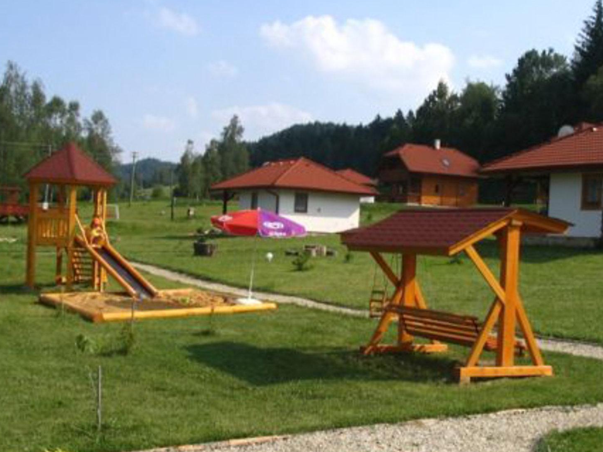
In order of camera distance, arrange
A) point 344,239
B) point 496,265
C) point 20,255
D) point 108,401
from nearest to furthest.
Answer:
point 108,401 → point 344,239 → point 496,265 → point 20,255

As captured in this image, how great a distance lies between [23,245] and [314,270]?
49.7 feet

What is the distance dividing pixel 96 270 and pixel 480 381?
40.6 feet

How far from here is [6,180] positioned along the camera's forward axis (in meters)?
68.8

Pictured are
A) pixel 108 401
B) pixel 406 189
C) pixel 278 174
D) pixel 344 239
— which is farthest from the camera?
pixel 406 189

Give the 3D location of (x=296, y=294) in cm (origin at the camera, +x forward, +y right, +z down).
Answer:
(1935, -11, 158)

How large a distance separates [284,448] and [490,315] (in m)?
4.14

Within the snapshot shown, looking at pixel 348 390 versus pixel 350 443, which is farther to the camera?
pixel 348 390

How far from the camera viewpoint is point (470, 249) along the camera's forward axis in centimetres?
1037

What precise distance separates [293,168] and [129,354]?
32.5 meters

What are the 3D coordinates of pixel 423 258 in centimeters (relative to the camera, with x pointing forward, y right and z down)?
(2641, 384, 101)

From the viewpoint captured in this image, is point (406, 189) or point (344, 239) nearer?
point (344, 239)

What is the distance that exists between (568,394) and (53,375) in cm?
603

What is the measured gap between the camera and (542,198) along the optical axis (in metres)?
46.0

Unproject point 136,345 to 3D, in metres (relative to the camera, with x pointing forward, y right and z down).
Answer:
(12.33, -2.40, 1.74)

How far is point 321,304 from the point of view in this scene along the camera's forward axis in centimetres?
1798

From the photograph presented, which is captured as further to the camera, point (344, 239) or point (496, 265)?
point (496, 265)

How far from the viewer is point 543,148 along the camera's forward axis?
3100 cm

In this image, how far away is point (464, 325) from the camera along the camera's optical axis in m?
10.8

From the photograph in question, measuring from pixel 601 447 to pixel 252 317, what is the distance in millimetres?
9506

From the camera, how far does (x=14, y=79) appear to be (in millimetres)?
79346

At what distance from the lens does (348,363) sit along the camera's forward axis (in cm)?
1128

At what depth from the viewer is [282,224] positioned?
59.3 feet
